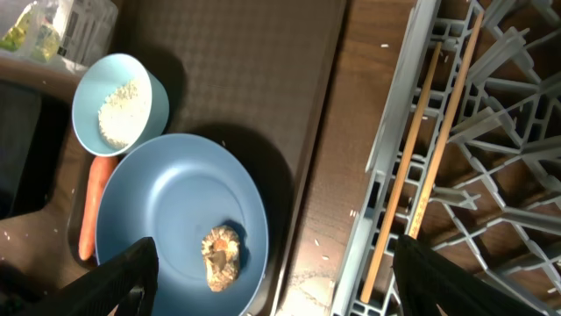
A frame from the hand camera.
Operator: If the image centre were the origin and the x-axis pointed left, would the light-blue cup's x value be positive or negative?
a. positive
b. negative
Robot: a
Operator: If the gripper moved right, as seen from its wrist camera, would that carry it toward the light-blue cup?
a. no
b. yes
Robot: a
